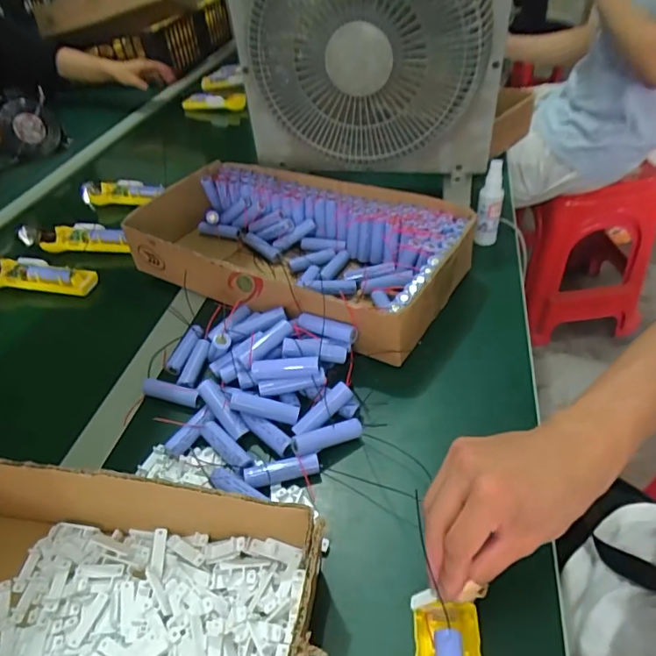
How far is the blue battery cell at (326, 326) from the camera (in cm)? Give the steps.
Edge pixels: (296, 320), (356, 336)
Real span ≈ 6.5 cm
Span in pixels = √((356 − 296)² + (336 − 320)²) = 62 px
Focal length ≈ 500 px
Depth = focal length × real span / span in pixels = 500 × 6.5 / 62 = 52.4 cm
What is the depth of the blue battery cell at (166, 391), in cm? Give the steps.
Edge pixels: (142, 385), (197, 400)
Real span ≈ 5.9 cm
Span in pixels = √((197 − 142)² + (400 − 385)²) = 57 px
Depth = focal length × real span / span in pixels = 500 × 5.9 / 57 = 51.8 cm
